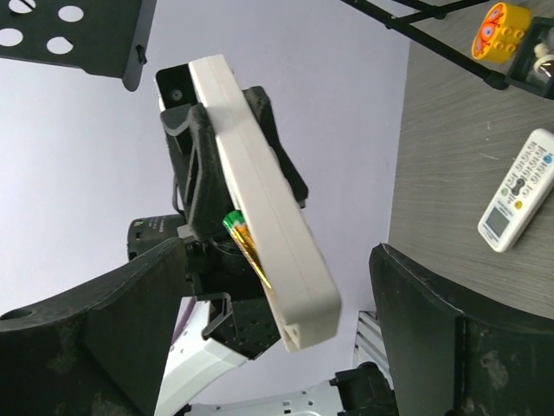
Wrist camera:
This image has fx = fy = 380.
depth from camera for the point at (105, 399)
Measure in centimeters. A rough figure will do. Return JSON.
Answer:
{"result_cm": 9}
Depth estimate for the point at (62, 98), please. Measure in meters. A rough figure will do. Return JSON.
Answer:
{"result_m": 0.68}
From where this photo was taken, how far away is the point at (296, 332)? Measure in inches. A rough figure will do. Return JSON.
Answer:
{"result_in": 5}
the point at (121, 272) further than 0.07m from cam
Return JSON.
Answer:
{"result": true}
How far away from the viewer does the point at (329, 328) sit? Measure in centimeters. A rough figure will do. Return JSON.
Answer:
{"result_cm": 12}
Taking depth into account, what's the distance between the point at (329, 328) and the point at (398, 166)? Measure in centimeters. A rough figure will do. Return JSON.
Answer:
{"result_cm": 62}
